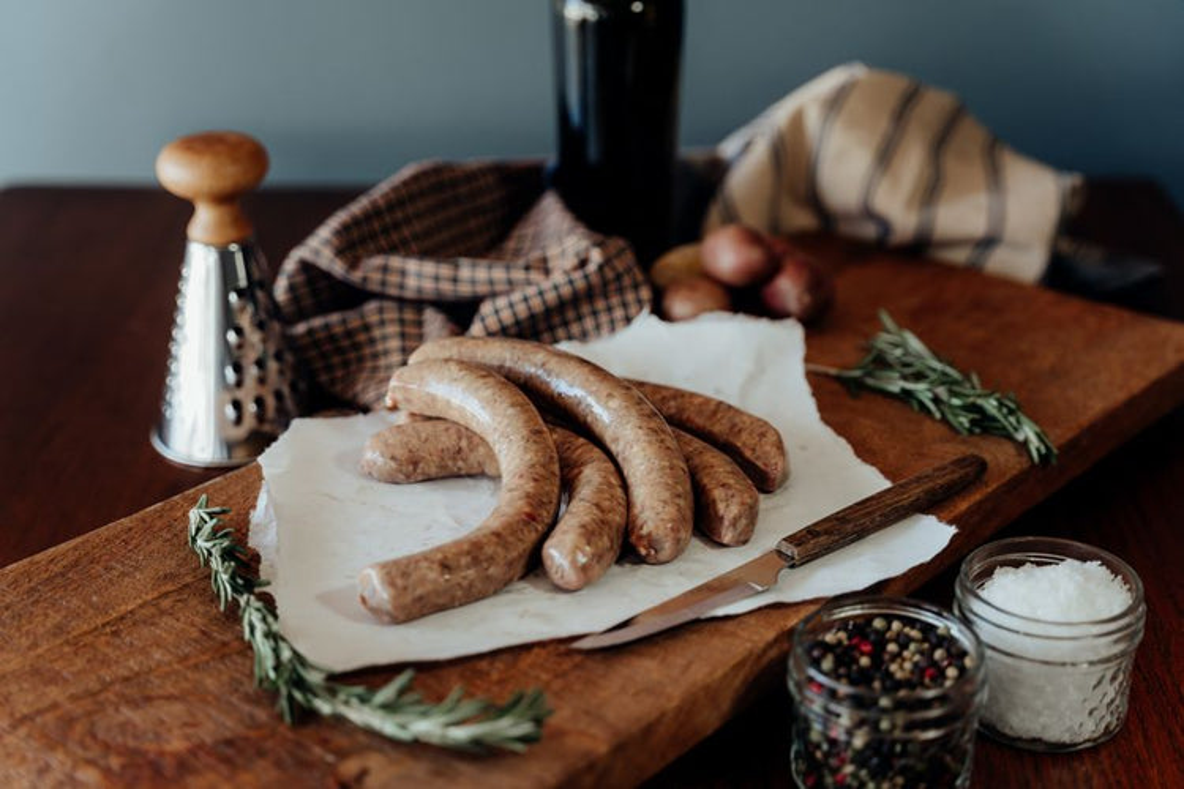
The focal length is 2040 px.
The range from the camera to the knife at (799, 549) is 36.9 inches.
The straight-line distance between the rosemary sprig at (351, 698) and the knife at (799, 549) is 8.9 inches.
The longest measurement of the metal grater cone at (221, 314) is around 7.1 inches.
